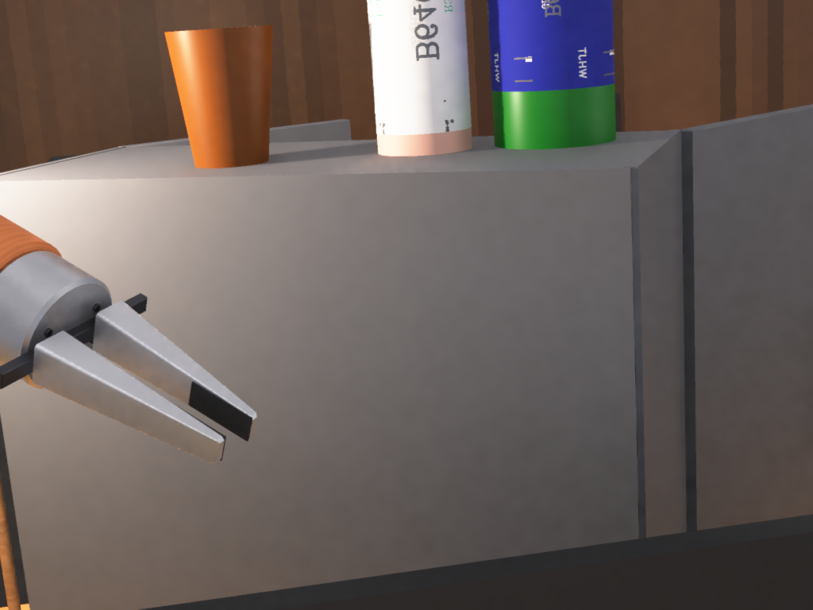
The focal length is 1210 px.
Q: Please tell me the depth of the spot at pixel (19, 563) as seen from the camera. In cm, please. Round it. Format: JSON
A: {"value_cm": 162}
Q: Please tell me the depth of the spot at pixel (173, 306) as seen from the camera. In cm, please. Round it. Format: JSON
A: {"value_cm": 85}
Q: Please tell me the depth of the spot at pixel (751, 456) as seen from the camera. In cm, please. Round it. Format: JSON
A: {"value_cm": 102}
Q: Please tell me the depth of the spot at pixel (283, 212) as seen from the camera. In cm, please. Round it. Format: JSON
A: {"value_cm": 80}
